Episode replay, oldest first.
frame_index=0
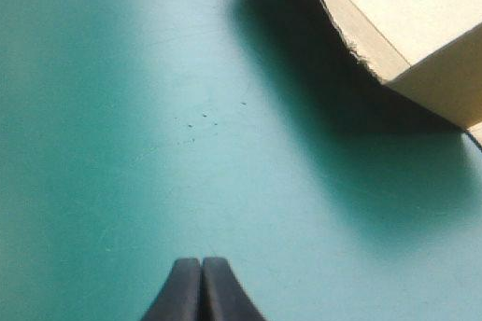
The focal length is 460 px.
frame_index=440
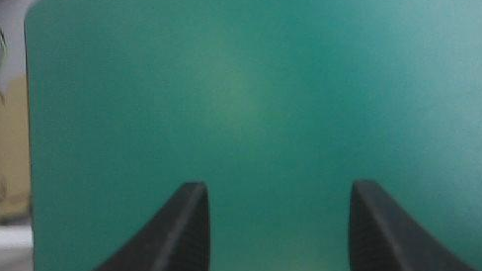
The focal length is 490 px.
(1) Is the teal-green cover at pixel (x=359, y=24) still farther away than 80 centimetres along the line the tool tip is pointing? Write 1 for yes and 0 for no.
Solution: 0
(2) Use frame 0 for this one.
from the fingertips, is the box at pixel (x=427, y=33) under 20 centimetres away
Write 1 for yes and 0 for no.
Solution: 0
